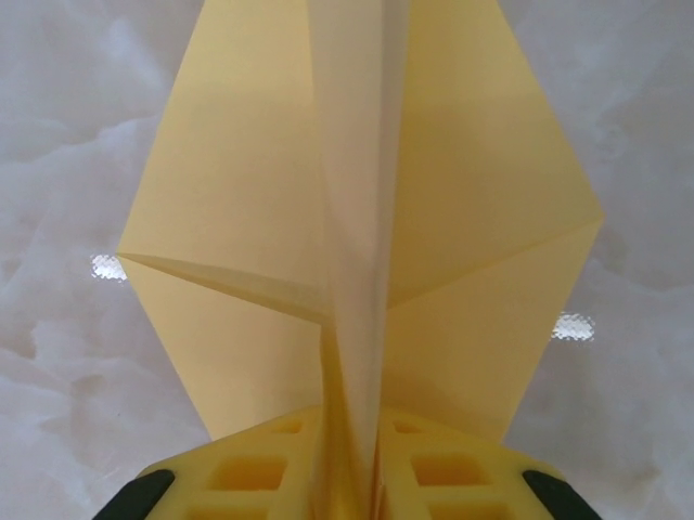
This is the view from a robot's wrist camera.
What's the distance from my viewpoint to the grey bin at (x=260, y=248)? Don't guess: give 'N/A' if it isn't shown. N/A
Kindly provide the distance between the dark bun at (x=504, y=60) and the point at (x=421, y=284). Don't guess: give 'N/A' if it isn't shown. N/A
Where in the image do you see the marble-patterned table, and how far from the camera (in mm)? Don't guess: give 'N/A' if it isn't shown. (x=65, y=164), 104 mm
